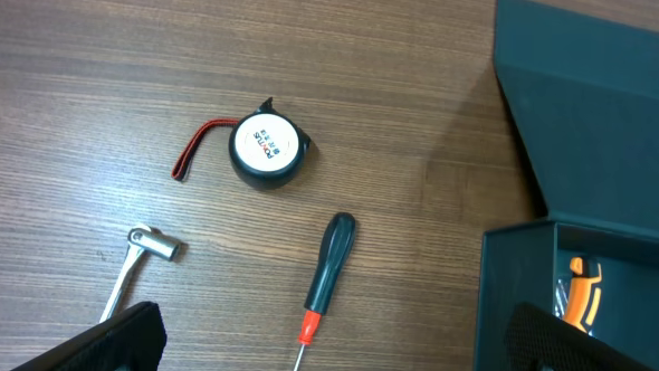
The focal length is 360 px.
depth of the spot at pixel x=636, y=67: 360 mm.
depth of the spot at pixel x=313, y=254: 281 mm.
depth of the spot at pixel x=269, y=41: 318 mm.
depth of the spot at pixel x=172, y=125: 291 mm.
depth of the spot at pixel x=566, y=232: 242 mm.
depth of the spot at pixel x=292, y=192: 290 mm.
